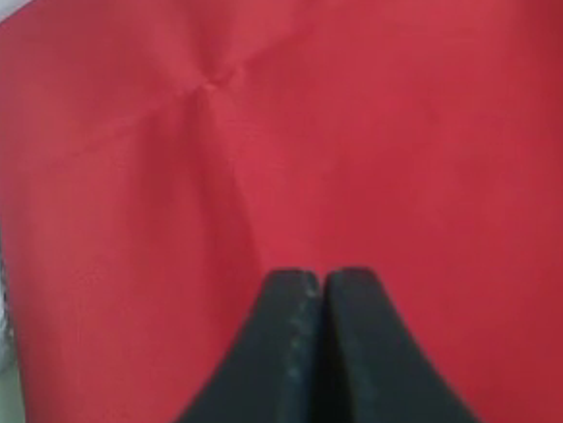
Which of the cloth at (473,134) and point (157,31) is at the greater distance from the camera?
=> point (157,31)
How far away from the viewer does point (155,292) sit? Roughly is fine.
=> roughly 39 centimetres
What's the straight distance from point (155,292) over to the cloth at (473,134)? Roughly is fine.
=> roughly 14 centimetres
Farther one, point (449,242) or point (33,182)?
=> point (33,182)
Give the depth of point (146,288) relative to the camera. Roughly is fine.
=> roughly 40 centimetres
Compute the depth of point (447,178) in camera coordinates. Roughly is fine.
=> roughly 36 centimetres
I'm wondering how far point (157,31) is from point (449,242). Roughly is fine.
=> roughly 20 centimetres
